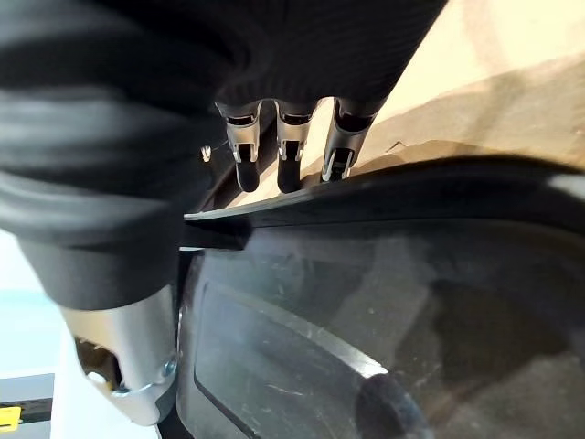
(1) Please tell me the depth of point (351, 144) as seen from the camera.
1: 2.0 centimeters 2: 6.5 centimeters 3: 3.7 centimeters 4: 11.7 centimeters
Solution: 4
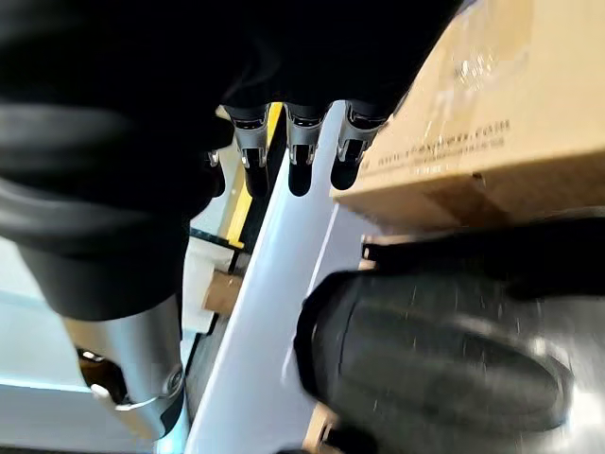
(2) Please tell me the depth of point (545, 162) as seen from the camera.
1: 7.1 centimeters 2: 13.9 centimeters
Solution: 2
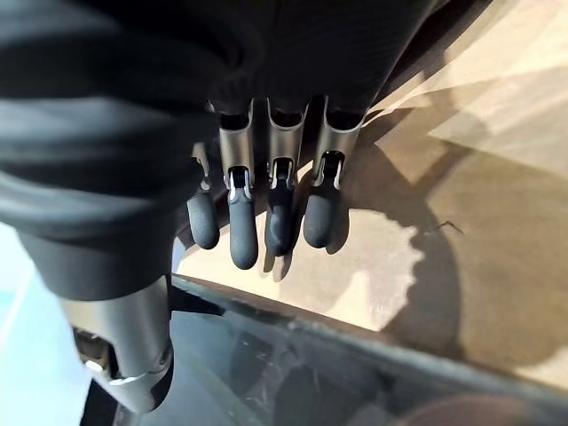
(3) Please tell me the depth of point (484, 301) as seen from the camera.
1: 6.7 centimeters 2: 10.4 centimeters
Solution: 1
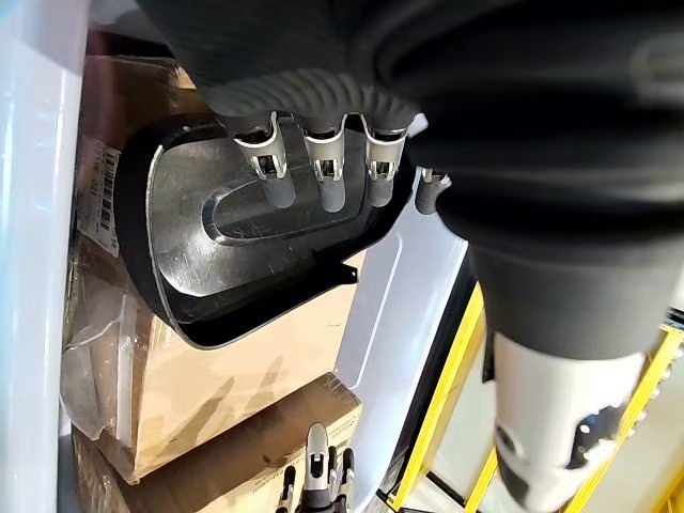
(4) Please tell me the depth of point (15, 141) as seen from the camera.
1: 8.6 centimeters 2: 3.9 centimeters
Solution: 1
